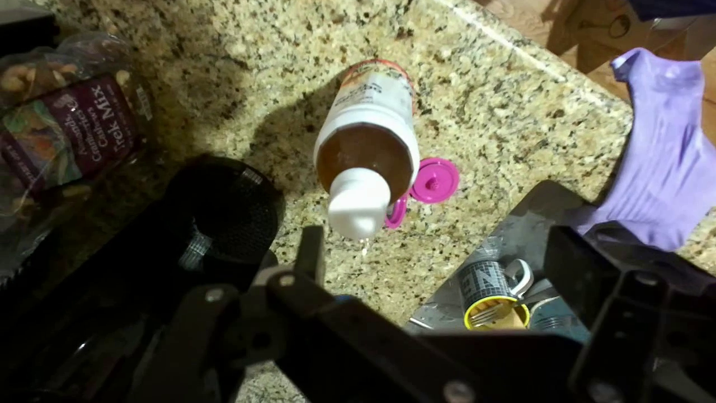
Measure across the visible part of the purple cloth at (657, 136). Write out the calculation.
Physical span ≈ 18.0 cm
Opposite edges: (635, 237), (675, 61)
Span in pixels = √((675 - 635)² + (237 - 61)²) = 180 px
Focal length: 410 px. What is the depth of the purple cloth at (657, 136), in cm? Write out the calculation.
Depth = focal length × physical span / span in pixels = 410 × 18.0 / 180 = 41.0 cm
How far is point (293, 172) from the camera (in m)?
0.43
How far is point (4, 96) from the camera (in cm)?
29.3
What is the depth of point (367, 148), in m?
0.21
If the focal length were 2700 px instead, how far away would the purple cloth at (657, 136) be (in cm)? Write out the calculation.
Depth = focal length × physical span / span in pixels = 2700 × 18.0 / 180 = 270.0 cm
